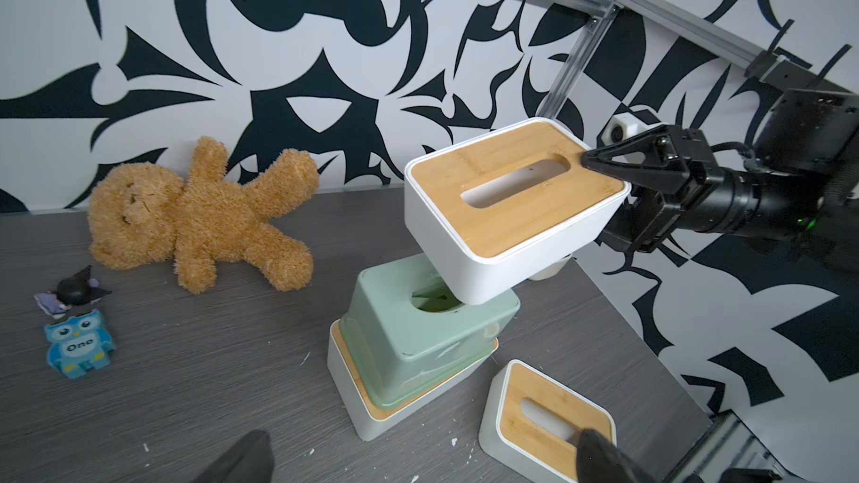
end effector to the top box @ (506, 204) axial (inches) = 7.4
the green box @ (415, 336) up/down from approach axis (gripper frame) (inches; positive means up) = -3.9
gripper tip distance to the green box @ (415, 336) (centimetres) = 20.7
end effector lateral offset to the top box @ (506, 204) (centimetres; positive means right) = 7.2
